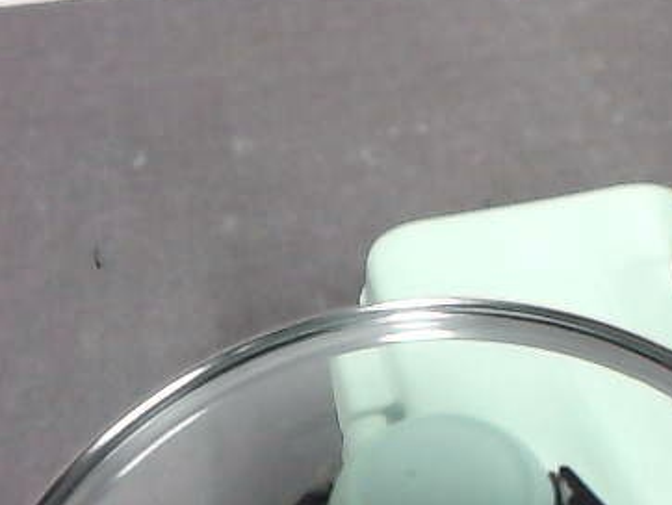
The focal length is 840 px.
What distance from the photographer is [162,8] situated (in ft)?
2.244

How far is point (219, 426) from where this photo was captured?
181 millimetres

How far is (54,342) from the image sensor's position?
0.469 m

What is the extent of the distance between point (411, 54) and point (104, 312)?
0.299 metres

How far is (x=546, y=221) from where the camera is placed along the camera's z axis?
0.390 m

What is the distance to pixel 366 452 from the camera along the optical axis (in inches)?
4.48

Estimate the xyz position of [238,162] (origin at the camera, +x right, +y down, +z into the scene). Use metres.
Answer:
(-0.062, -0.058, 0.562)

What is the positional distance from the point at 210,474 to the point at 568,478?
8.9cm

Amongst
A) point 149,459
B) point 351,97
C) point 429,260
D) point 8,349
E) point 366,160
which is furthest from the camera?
point 351,97

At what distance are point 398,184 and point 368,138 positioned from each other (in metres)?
0.049

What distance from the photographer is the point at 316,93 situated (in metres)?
0.608

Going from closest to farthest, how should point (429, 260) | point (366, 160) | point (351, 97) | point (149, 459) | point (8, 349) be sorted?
point (149, 459) → point (429, 260) → point (8, 349) → point (366, 160) → point (351, 97)

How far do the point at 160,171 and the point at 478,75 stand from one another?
235 mm

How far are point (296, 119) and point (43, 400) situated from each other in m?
0.250

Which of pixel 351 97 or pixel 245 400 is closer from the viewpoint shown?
pixel 245 400

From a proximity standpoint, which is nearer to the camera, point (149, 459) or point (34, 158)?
point (149, 459)

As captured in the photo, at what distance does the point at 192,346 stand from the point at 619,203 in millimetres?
235

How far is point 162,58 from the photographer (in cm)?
64.0

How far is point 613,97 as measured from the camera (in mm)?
594

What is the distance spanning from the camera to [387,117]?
1.929ft

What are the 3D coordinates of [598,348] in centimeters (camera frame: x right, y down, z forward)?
(5.8, 2.1, 18.1)

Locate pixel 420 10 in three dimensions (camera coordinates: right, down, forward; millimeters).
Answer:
(67, -191, 676)

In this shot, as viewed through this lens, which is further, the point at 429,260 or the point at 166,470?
the point at 429,260
